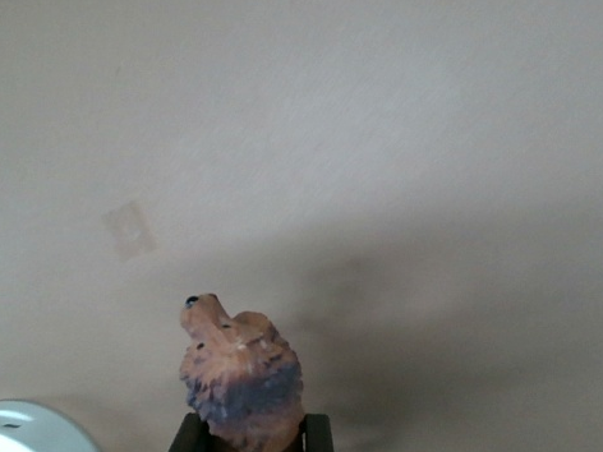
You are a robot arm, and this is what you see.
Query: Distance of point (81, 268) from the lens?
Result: 27.7 cm
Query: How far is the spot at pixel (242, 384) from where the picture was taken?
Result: 13.6 cm
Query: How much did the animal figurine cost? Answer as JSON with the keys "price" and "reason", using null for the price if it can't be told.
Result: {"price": null, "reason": "The photo doesn't show what the figurine cost."}
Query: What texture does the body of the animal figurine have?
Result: Rough, sculpted fur
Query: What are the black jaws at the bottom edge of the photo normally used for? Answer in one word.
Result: Gripping
